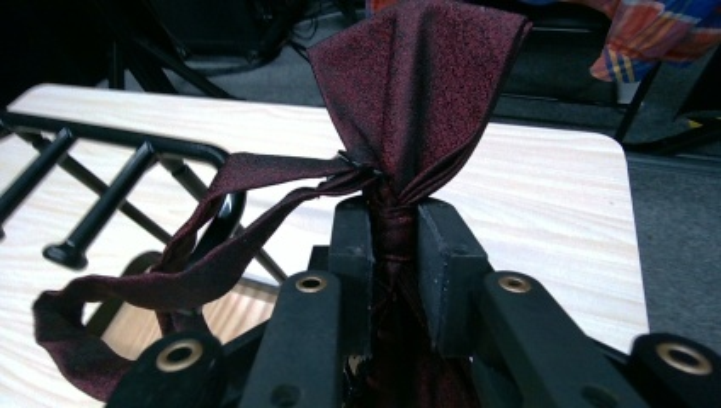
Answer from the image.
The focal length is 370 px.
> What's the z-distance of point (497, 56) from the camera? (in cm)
8.7cm.
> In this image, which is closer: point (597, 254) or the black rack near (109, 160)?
Point (597, 254).
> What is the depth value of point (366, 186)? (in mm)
97mm.
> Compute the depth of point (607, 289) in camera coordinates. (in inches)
10.7in.
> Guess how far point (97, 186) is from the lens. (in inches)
8.3in.
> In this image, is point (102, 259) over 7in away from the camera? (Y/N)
Y.
